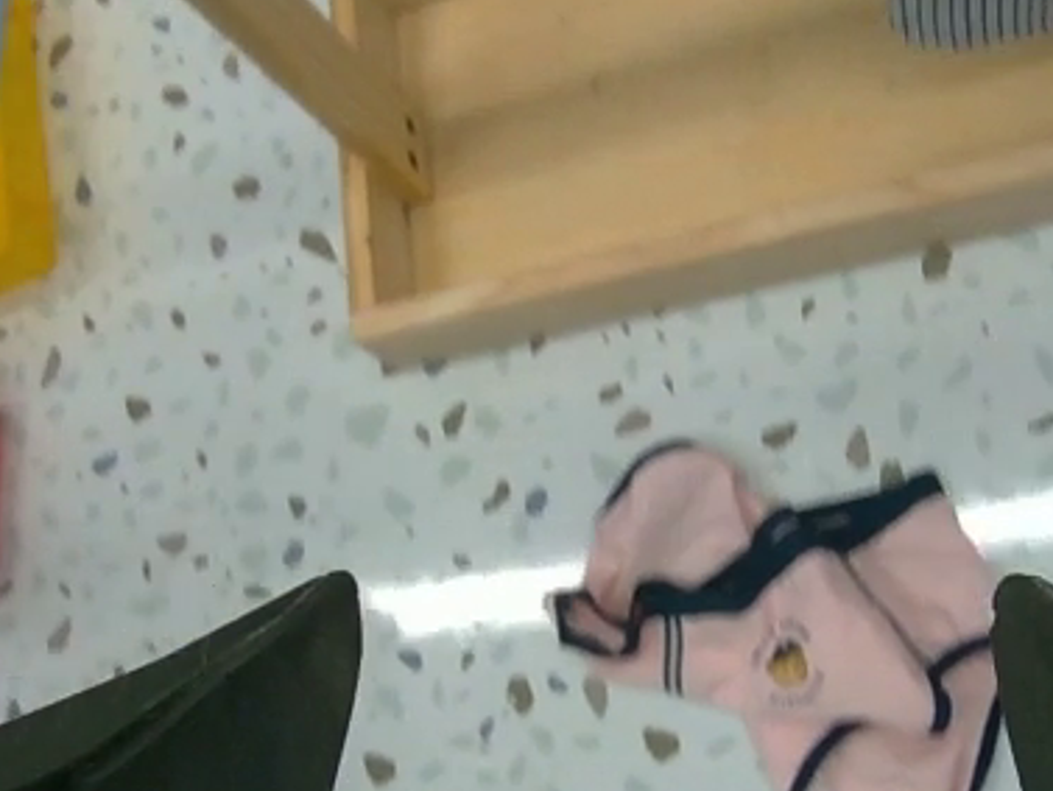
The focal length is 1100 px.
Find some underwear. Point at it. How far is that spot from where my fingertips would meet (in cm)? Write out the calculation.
Where the fingertips would meet: pixel (673, 602), depth ~ 14.9 cm
Underwear: pixel (833, 621), depth ~ 48.4 cm
Forward = object depth - fingertip depth = 48.4 - 14.9 = 33.5 cm
Right of the fingertips ~ 6.7 cm
Down from the fingertips ~ 4.9 cm
Straight-line distance = sqrt(forward**2 + right**2 + down**2) = sqrt(33.5**2 + 6.7**2 + 4.9**2) = 34.5 cm
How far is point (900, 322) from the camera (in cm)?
54.8
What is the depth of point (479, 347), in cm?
59.8
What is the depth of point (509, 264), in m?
0.602
